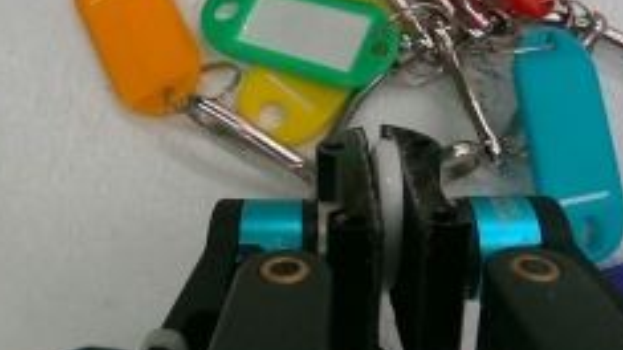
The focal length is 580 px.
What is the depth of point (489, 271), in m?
0.071
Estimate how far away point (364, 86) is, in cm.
12.3
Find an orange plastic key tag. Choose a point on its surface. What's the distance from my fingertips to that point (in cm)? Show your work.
Where the fingertips would meet: pixel (358, 199), depth ≈ 11.2 cm
Orange plastic key tag: pixel (141, 38), depth ≈ 13.1 cm
Forward = object depth - fingertip depth = 13.1 - 11.2 = 1.9 cm
Right of the fingertips ≈ -4.8 cm
Down from the fingertips ≈ -3.5 cm
Total distance = √(forward² + right² + down²) = √(1.9² + (-4.8)² + (-3.5)²) = 6.2 cm
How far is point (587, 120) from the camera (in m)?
0.113
